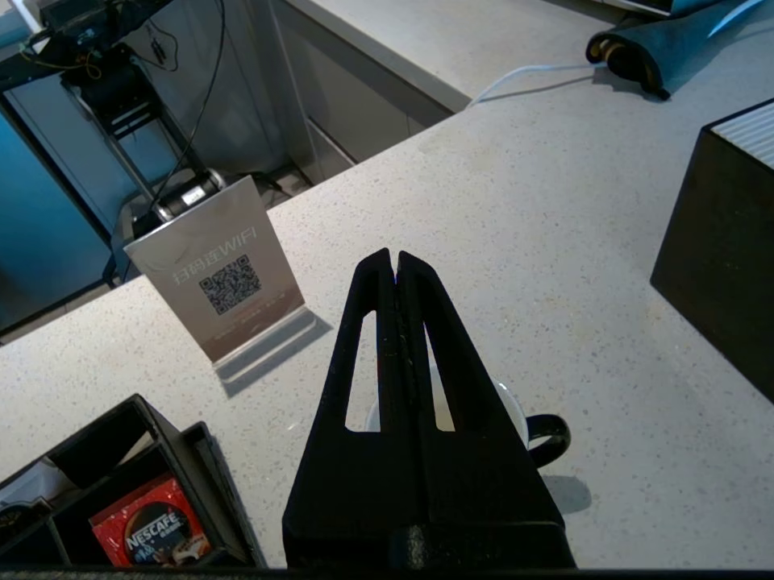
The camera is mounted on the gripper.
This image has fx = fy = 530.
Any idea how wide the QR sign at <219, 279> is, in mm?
Around 44 mm.
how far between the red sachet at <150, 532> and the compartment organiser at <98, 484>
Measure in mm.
Around 47 mm.
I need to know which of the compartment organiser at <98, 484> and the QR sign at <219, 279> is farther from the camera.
The QR sign.
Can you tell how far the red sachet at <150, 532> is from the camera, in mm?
Around 341 mm.
